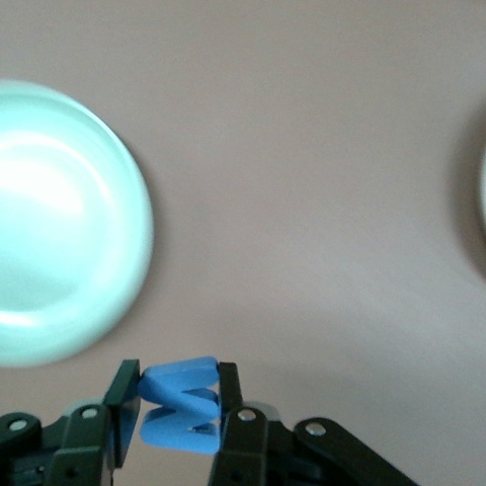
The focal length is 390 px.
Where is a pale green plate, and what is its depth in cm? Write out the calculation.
Position in the image: (13, 213)
Endpoints: (14, 82), (14, 366)
Size in pixels = 366 - 82 = 284 px
Physical size ~ 20.5 cm
Depth = focal length * physical size / size in pixels = 390 * 20.5 / 284 = 28.2 cm
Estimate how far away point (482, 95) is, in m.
0.322
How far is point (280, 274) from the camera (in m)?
0.315
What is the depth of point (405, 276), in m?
0.319
